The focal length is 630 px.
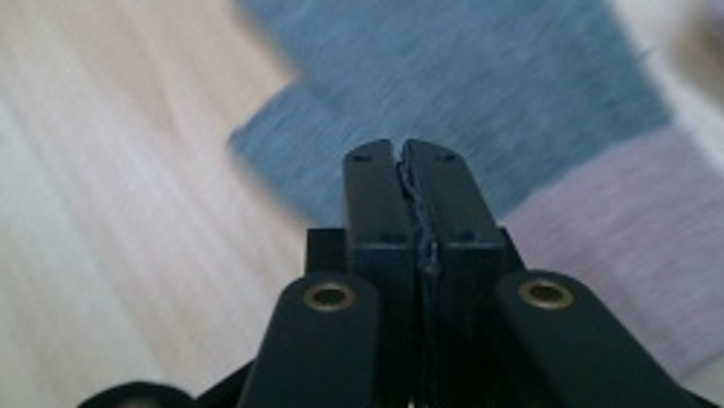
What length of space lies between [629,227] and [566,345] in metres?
0.108

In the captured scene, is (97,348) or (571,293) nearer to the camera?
(571,293)

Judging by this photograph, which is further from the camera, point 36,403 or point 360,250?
point 36,403

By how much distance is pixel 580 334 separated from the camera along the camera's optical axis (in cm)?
6.6

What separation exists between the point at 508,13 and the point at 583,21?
2.0cm

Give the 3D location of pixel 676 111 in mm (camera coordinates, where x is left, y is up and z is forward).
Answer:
(-83, 25, 167)

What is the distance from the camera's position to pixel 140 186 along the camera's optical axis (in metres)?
0.180

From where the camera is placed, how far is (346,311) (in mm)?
70

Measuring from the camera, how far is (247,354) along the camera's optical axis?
16.8cm

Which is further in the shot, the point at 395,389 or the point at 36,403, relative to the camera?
the point at 36,403

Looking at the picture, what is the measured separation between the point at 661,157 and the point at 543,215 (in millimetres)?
34

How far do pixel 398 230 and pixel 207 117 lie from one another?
11.6cm

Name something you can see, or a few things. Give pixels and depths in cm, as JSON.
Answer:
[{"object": "glove", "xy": [485, 73], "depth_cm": 16.8}]

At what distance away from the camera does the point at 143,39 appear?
189 mm

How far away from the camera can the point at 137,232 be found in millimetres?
178

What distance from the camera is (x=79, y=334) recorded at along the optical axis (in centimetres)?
17.4

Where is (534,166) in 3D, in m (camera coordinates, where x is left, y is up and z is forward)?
(-0.045, 0.010, 0.165)

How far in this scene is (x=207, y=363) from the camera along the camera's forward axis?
0.169m
